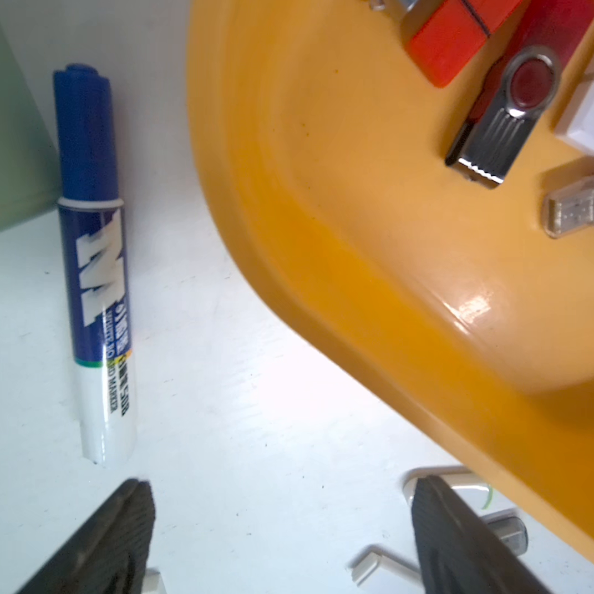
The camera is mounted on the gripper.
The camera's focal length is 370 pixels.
Along whichever side is longest, how long is the blue marker at (90, 206)?
1) 979 mm
2) 493 mm
3) 248 mm
4) 125 mm
-> 4) 125 mm
What depth would a depth sensor at the camera report for the blue marker at (90, 206)?
1) 229 mm
2) 109 mm
3) 481 mm
-> 2) 109 mm
